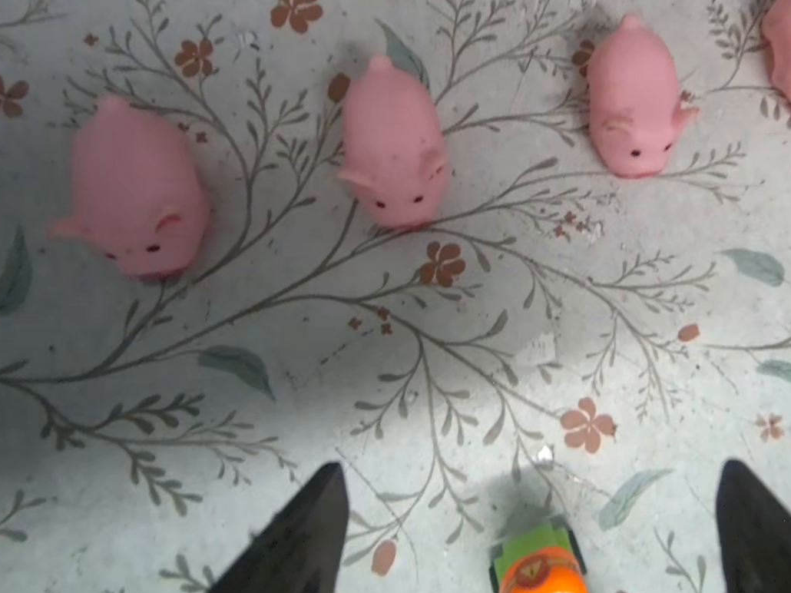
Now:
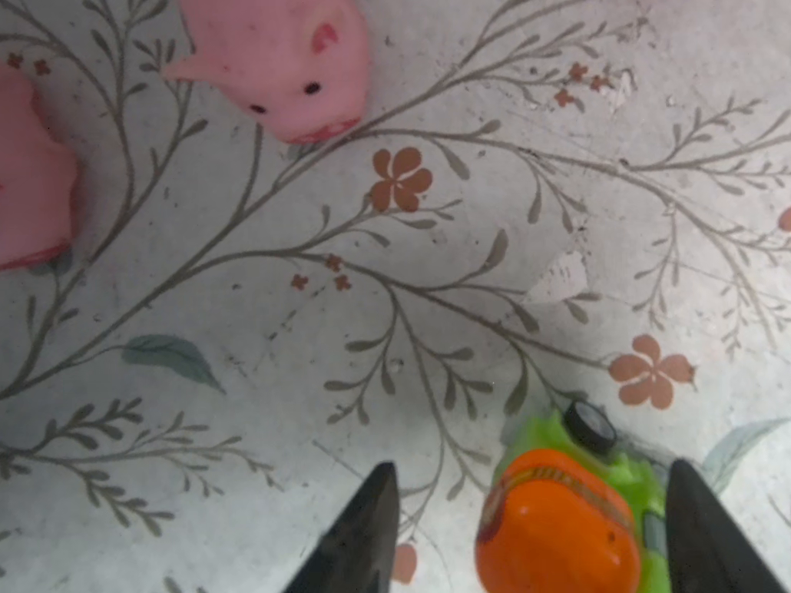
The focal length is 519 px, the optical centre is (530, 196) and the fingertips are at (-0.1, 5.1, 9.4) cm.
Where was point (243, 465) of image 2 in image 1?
[274, 461]
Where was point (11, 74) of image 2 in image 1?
[181, 138]
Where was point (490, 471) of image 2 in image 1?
[464, 487]
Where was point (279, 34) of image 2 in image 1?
[410, 164]
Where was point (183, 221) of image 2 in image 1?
[277, 264]
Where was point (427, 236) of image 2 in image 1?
[453, 306]
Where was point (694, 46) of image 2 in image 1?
[641, 216]
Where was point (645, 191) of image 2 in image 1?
[600, 300]
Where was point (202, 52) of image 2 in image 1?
[357, 164]
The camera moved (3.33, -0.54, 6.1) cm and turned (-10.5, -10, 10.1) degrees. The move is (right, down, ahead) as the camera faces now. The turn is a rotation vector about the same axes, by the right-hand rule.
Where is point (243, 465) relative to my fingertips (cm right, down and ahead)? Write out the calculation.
Match in image 1: (274, 461)
Lens distortion: small
Corrected for the turn = (274, 461) rotated by (10.5, 10, -10.1) degrees = (428, 367)
Shift in x = 428 − 243 = 185 px
Pixels from centre = 428 − 530 = -102 px
Depth = (focal length × move right − pixels from centre × move ahead) ÷ shift = (519 × 3.33 − (-102) × 6.1) ÷ 185 = (1728.27 − (-622.2)) ÷ 185 = 2350.47 ÷ 185 = 12.7 cm
Right of the camera ≈ -7.1 cm
Down from the camera ≈ 6.2 cm
From the fingertips = (right, down, depth) − fingertips = (-7.1, 6.2, 12.7) − (-0.1, 5.1, 9.4) = (-7.0, 1.1, 3.3) cm
Is that point where the fingertips would close? no
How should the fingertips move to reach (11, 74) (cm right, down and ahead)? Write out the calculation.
Match in image 1: (181, 138)
Lens distortion: small
Corrected for the turn = (181, 138) rotated by (10.5, 10, -10.1) degrees = (280, 101)
Shift in x = 280 − 11 = 269 px
Pixels from centre = 280 − 530 = -250 px
Depth = (focal length × move right − pixels from centre × move ahead) ÷ shift = (519 × 3.33 − (-250) × 6.1) ÷ 269 = (1728.27 − (-1525)) ÷ 269 = 3253.27 ÷ 269 = 12.1 cm
Right of the camera ≈ -12.2 cm
Down from the camera ≈ -2.7 cm
From the fingertips = (right, down, depth) − fingertips = (-12.2, -2.7, 12.1) − (-0.1, 5.1, 9.4) = (-12.1, -7.8, 2.7) cm
Is that point where the fingertips would close? no
